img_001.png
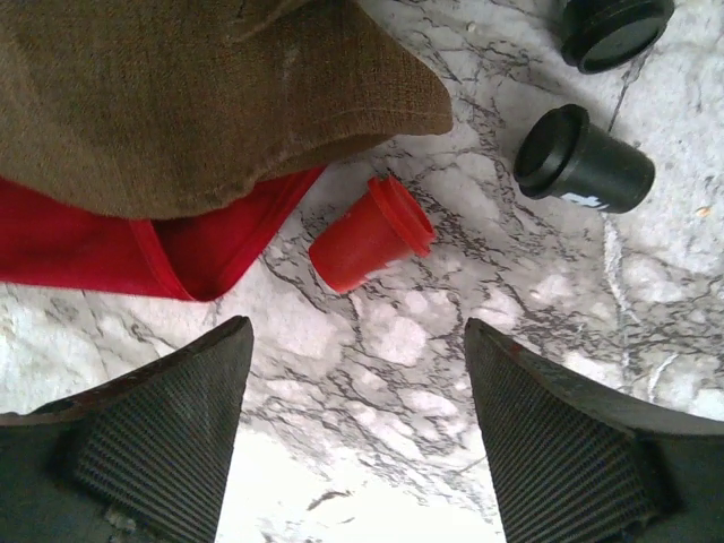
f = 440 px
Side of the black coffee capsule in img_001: right.
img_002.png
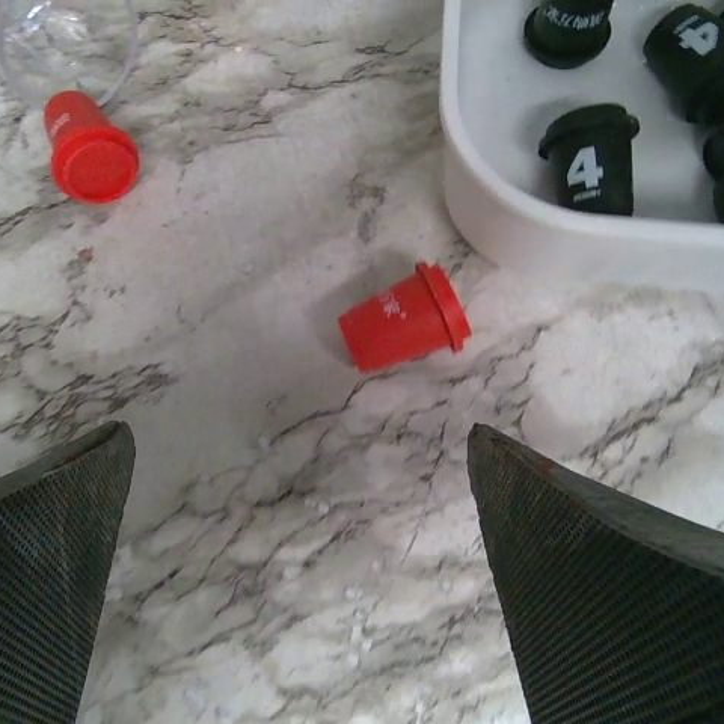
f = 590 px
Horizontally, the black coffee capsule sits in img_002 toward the right.
